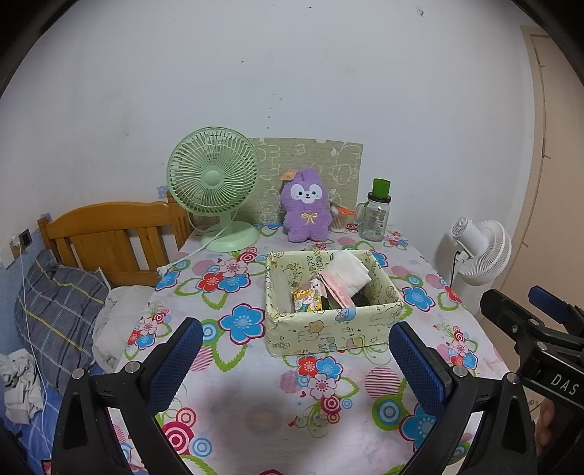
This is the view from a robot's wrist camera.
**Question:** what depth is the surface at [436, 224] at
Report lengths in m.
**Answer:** About 0.812 m.

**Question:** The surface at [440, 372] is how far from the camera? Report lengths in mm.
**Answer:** About 64 mm.

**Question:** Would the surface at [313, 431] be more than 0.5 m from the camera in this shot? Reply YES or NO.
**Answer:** NO.

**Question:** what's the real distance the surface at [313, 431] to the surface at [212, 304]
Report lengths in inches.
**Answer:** About 11.6 in.

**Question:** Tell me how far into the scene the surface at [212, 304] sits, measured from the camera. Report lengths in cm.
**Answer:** About 41.4 cm.

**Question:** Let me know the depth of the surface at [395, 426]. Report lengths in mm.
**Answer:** About 213 mm.

